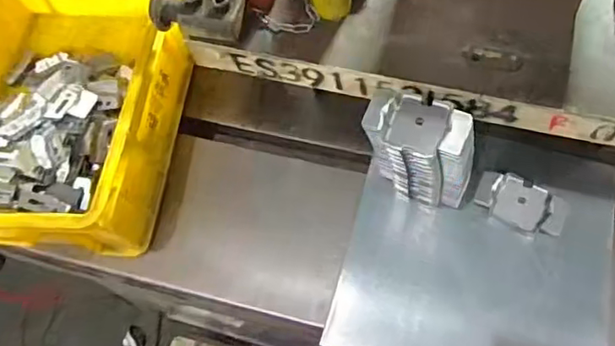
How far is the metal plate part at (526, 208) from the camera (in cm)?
59.9
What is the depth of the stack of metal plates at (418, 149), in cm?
54.8
